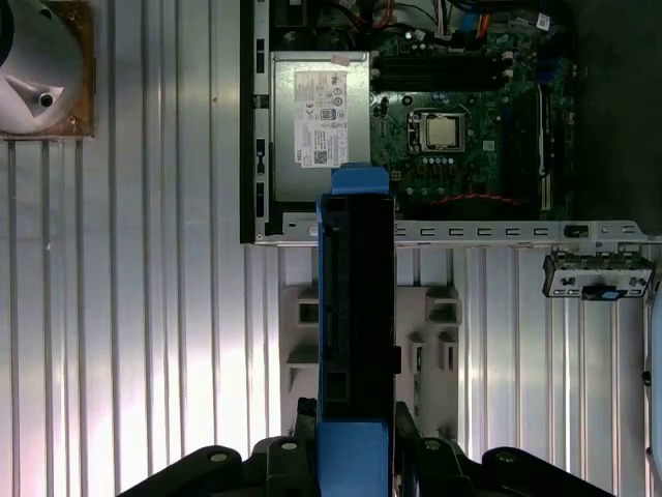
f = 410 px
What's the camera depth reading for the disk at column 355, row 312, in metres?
0.126
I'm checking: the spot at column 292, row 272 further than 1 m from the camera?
No
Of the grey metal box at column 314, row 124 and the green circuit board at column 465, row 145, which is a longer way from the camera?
green circuit board
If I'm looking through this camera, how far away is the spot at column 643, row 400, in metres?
0.490
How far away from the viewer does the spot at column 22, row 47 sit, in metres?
0.395
